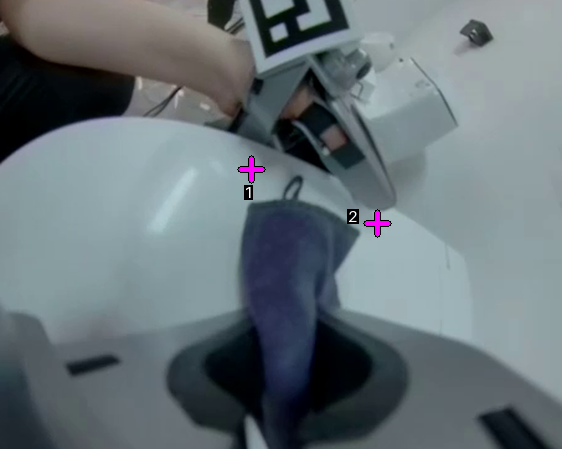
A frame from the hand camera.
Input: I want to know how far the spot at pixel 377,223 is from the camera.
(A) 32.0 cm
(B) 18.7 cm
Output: (B) 18.7 cm
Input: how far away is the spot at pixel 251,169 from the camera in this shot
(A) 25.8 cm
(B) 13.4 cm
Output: (B) 13.4 cm
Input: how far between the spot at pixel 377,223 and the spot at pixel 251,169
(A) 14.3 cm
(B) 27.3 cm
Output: (A) 14.3 cm
